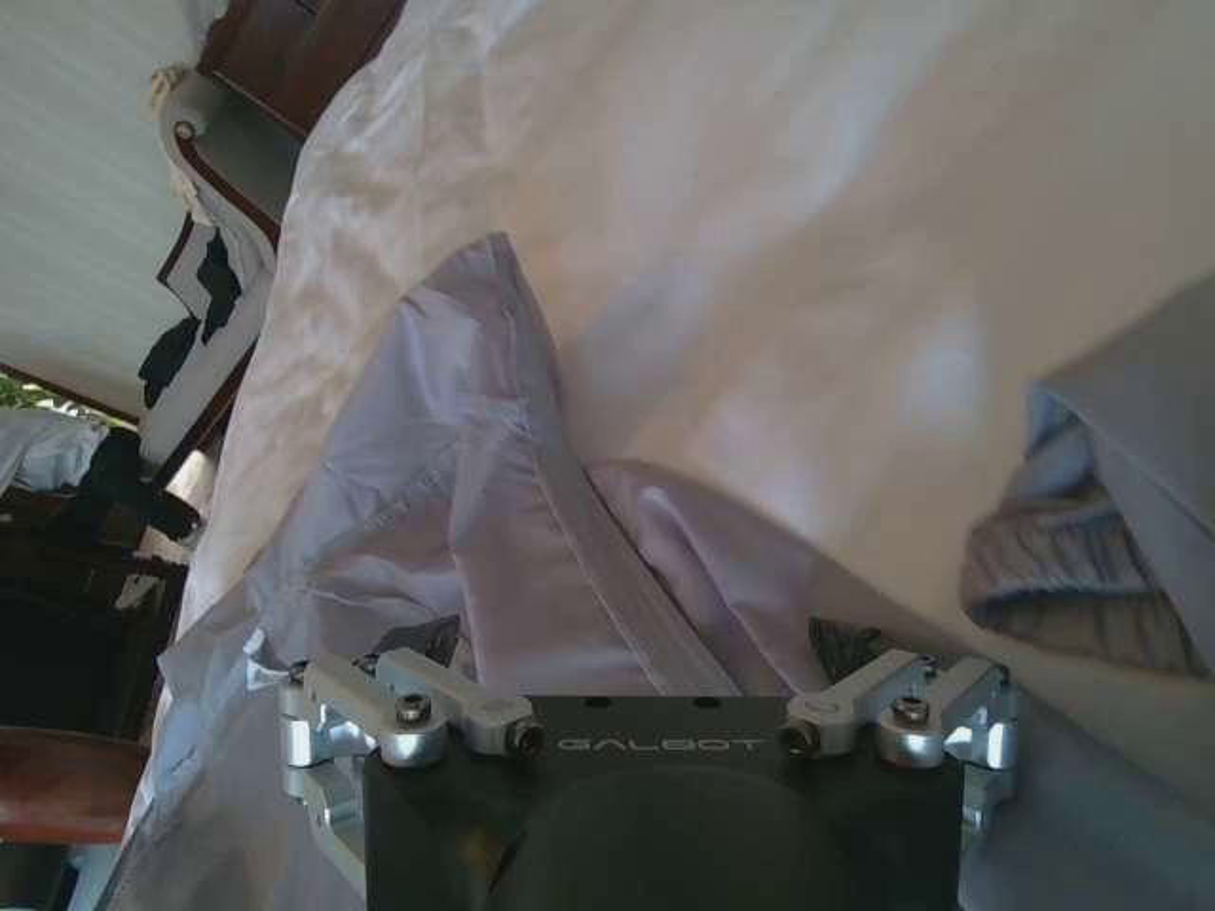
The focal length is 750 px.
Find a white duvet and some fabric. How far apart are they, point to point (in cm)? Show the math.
White duvet: pixel (811, 228), depth ~ 29.2 cm
Fabric: pixel (48, 446), depth ~ 316.0 cm
Gap across the image ~ 244.8 cm
Depth gap = 316.0 - 29.2 = 286.8 cm
Total distance = sqrt(gap across the image**2 + depth gap**2) = sqrt(244.8**2 + 286.8**2) = 377.1 cm
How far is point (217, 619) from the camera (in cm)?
46.6
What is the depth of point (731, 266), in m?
0.323
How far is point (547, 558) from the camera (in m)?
0.291
